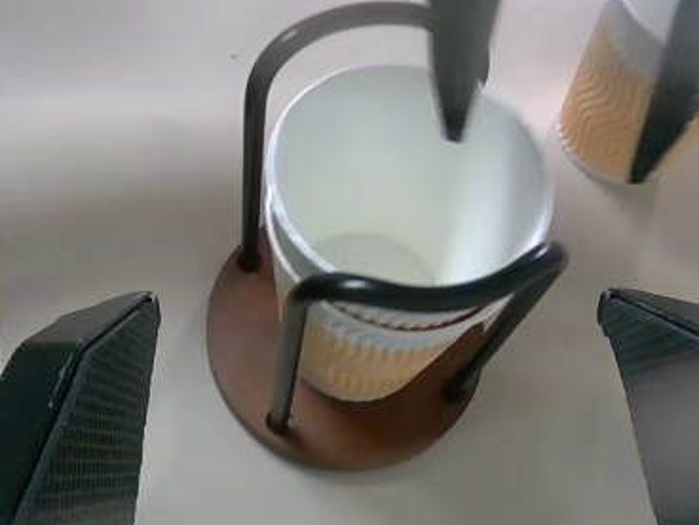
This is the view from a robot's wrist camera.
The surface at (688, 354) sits 8 cm from the camera.
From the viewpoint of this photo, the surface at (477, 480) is 27 cm away.
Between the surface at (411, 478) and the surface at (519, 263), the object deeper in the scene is the surface at (411, 478).
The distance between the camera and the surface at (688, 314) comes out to 9 cm.
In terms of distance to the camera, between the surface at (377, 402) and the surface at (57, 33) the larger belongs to the surface at (57, 33).
